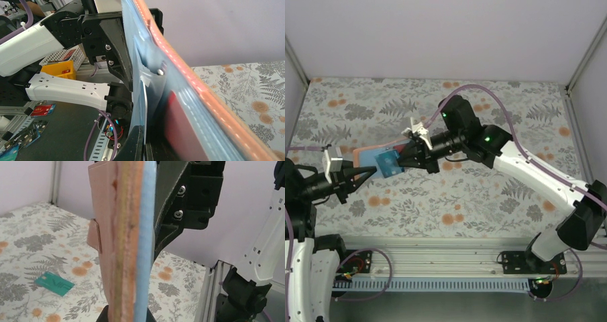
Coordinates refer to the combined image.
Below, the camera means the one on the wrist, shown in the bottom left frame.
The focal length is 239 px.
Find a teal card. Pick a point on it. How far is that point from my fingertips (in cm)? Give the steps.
Where the fingertips would meet: pixel (127, 319), depth ≈ 9.5 cm
Teal card: pixel (54, 283), depth ≈ 58.1 cm
Forward = object depth − fingertip depth = 58.1 − 9.5 = 48.6 cm
Right of the fingertips ≈ -16.8 cm
Down from the fingertips ≈ 9.0 cm
Distance = √(forward² + right² + down²) = √(48.6² + (-16.8)² + 9.0²) = 52.2 cm
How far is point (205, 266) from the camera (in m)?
0.845
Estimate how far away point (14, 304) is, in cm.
50.0
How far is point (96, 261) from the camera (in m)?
0.699
